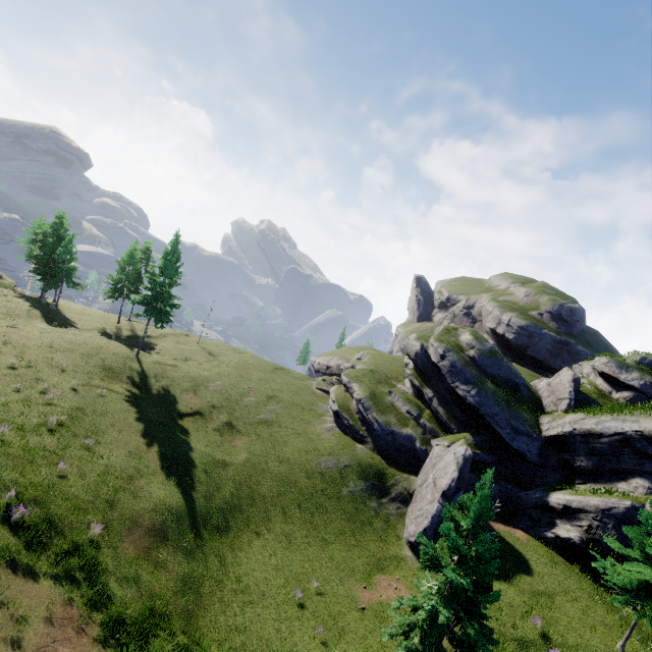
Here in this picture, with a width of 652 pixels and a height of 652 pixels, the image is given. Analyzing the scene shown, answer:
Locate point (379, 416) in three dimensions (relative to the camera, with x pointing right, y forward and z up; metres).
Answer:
(5.88, 35.84, -9.91)

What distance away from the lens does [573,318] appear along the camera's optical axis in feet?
178

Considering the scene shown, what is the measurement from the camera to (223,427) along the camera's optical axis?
33.0 meters

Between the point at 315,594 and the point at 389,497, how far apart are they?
1244 centimetres

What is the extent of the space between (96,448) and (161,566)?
9155mm

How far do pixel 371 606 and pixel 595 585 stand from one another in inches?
614

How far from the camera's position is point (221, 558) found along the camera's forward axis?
66.7ft

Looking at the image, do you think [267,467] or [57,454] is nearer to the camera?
[57,454]

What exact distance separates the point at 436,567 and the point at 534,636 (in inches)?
464

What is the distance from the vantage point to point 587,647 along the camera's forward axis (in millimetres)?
17953

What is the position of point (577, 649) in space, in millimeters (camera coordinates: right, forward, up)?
(13769, 17875, -17735)

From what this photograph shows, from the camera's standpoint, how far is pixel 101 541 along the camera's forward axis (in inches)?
642

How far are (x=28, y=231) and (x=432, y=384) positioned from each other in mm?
62231

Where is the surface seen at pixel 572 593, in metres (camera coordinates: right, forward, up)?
(15.99, 21.19, -17.38)

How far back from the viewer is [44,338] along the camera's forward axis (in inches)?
1260

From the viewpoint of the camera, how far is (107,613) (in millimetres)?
12922

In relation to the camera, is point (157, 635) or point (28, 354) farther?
point (28, 354)

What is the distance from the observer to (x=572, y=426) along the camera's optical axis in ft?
87.6

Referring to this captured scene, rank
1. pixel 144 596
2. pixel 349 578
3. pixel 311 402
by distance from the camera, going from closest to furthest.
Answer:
pixel 144 596 < pixel 349 578 < pixel 311 402

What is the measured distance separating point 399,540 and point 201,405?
2259 cm

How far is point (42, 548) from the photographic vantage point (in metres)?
14.0

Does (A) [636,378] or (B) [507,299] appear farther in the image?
(B) [507,299]

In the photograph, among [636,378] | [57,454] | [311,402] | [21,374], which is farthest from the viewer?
[311,402]
